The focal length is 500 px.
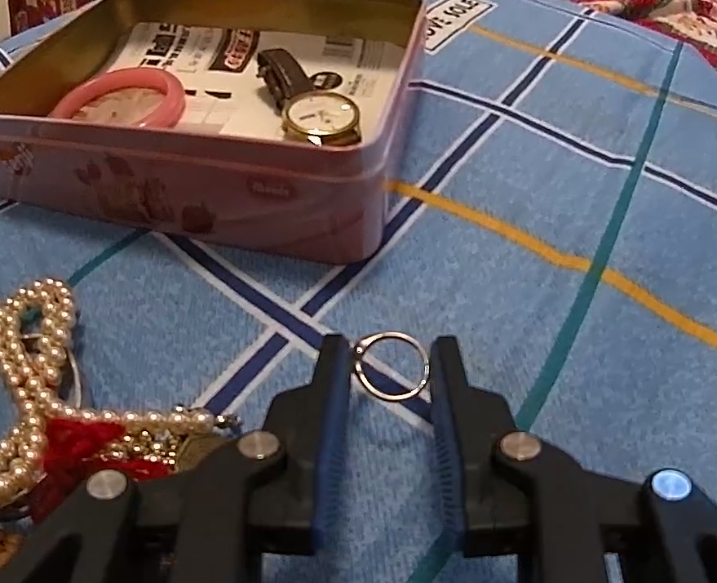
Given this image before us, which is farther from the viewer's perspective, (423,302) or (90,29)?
(90,29)

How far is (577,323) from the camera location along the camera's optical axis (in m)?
0.156

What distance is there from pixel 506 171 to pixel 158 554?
0.632ft

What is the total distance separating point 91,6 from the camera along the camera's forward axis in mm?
231

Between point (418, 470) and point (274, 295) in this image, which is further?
point (274, 295)

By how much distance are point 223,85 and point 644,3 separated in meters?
0.383

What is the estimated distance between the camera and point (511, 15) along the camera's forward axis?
0.304 meters

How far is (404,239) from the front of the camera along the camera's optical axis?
18.4 centimetres

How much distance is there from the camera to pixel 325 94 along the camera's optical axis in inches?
8.81

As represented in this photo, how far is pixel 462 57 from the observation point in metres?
0.271

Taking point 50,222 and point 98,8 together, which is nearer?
point 50,222

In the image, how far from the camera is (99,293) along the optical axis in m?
0.166

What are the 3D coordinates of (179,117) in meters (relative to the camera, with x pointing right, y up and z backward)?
(-0.092, 0.085, -0.231)

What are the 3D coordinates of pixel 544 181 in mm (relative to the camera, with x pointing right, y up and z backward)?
(80, 46, -201)

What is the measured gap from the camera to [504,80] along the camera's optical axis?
25.5cm

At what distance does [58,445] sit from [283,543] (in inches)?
2.95

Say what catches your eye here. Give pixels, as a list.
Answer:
- small metal ring (392, 362)

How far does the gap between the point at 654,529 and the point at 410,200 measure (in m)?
0.159
